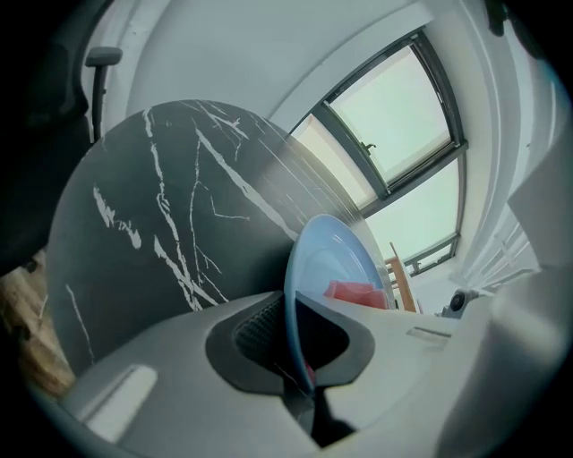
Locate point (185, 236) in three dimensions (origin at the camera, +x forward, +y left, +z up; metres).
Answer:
(0.085, 0.073, -0.008)

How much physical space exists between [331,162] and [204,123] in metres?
0.891

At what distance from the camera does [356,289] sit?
0.355ft

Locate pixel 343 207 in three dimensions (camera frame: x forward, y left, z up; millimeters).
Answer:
(415, -186, 61)

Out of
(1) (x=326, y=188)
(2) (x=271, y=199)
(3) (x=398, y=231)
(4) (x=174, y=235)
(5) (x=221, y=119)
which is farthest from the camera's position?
(3) (x=398, y=231)

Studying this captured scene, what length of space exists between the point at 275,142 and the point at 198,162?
0.787 feet

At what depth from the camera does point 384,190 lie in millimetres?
923

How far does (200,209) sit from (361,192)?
117.5 centimetres

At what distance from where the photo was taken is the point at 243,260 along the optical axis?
0.355ft

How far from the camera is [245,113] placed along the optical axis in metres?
0.298

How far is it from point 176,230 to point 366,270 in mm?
273

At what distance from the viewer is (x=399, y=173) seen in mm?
861

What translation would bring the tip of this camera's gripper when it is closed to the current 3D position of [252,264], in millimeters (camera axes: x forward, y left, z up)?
(2, 37, 20)

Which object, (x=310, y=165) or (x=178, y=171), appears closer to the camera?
(x=178, y=171)

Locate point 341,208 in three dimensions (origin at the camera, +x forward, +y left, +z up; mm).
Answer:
(390, -168, 51)

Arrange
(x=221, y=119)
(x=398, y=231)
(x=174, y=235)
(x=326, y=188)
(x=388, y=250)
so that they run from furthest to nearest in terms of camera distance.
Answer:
(x=388, y=250) > (x=398, y=231) > (x=326, y=188) > (x=221, y=119) > (x=174, y=235)

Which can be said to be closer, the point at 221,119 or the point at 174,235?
the point at 174,235

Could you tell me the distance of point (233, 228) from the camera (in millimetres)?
116

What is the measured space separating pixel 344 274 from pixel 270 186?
0.167 m

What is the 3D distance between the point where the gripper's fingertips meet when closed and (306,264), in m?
0.036

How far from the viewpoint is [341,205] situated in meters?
0.412

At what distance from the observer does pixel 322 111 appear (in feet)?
1.977

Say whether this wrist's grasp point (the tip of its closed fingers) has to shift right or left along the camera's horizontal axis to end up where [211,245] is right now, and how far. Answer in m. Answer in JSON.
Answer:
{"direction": "left", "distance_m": 0.065}

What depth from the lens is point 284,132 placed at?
432 millimetres

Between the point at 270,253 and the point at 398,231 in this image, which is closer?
the point at 270,253

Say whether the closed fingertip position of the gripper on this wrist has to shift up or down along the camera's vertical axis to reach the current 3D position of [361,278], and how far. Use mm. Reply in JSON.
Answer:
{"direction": "down", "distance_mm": 36}

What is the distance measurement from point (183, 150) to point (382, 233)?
1.682 meters
